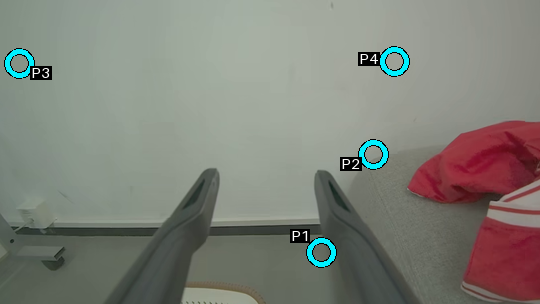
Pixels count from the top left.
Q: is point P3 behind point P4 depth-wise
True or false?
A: true
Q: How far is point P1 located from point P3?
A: 94.8 cm
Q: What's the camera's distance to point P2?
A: 60.3 cm
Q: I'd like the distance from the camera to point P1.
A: 68.0 cm
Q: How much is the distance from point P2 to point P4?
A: 21.7 cm
